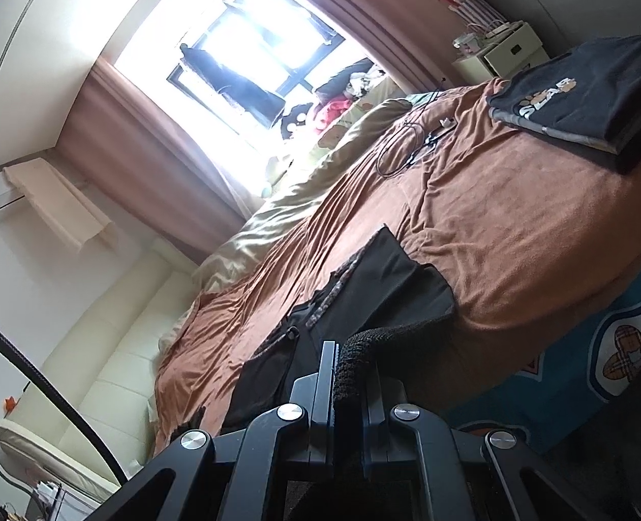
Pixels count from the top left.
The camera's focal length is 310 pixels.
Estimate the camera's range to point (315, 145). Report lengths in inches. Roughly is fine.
approximately 80in
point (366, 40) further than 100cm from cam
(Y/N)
Y
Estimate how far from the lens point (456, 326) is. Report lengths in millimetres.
approximately 347mm
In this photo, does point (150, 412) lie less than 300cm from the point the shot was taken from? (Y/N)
Y
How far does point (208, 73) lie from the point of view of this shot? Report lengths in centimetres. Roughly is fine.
approximately 200cm
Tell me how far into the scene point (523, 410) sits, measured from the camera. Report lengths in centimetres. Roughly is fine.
approximately 36cm
